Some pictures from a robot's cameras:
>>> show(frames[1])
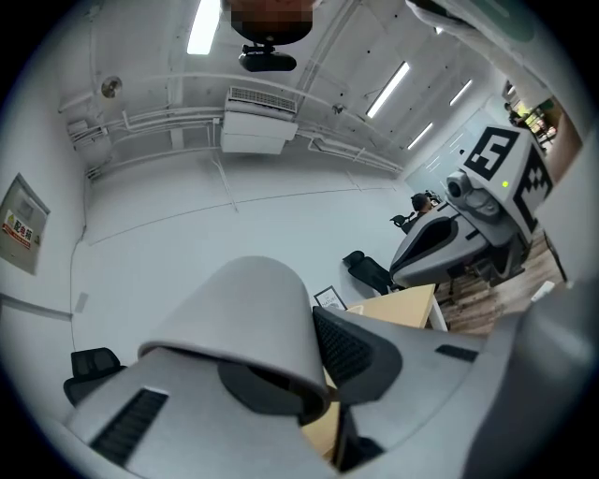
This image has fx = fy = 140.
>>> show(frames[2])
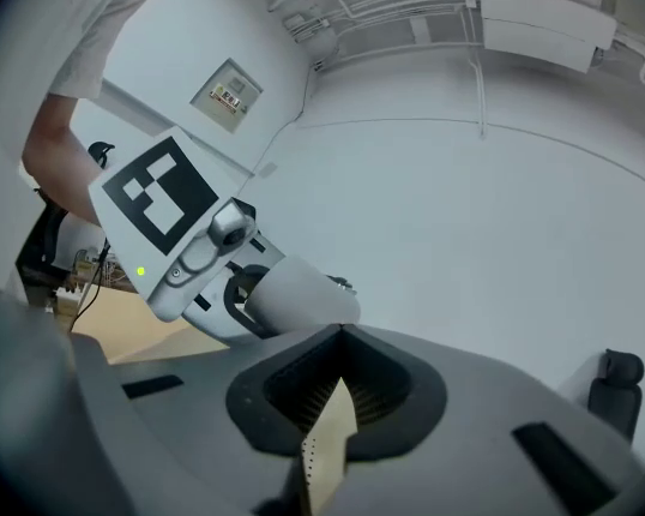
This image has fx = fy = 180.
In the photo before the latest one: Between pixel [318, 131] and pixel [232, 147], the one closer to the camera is pixel [232, 147].
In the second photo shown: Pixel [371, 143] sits 1.11 metres from the camera.
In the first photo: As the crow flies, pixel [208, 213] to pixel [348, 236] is 1.83 metres.
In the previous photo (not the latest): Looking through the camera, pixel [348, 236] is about 2.04 metres away.
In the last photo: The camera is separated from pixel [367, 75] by 1.23 metres.
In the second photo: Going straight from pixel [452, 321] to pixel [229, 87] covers 2.34 metres.
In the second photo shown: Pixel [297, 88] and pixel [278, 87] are 0.25 metres apart.
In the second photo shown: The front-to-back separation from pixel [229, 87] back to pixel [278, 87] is 0.27 metres.
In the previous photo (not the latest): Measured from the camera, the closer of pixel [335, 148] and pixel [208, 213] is pixel [208, 213].
